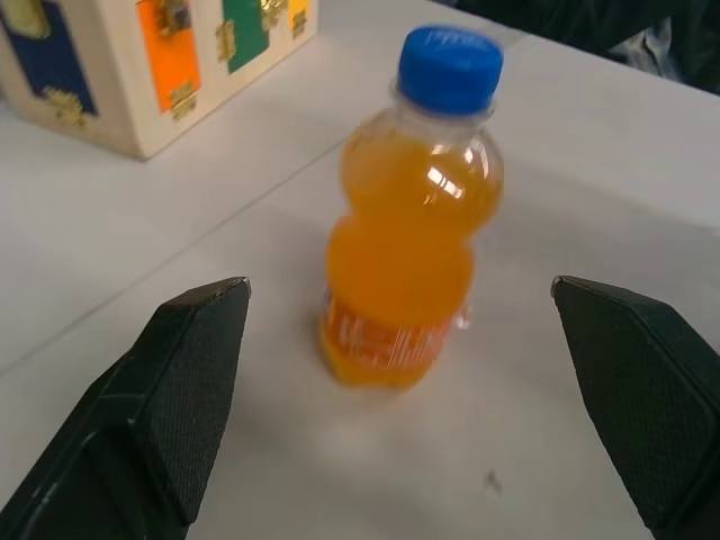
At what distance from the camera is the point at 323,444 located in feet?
0.572

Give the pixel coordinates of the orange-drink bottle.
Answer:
(407, 264)

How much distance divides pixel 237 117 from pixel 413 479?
0.918ft

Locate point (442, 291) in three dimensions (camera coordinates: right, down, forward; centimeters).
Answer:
(2.8, 0.7, 15.1)

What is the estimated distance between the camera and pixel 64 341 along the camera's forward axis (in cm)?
19.4

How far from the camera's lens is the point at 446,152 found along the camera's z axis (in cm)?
11.8

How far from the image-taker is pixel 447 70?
94mm

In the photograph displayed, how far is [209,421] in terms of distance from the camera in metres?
0.075

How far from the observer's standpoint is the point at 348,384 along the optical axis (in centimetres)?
19.3

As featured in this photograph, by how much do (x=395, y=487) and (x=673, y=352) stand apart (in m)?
0.126

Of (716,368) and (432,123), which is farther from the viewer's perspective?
(432,123)

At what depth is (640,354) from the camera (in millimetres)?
70

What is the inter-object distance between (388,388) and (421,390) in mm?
14

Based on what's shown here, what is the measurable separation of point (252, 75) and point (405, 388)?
29.1cm

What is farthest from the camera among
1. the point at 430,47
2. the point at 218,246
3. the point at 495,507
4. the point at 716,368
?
the point at 218,246

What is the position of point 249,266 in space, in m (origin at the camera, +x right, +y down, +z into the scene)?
(-0.058, -0.003, 0.235)

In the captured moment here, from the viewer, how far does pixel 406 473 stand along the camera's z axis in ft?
0.557

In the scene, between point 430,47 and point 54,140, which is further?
point 54,140
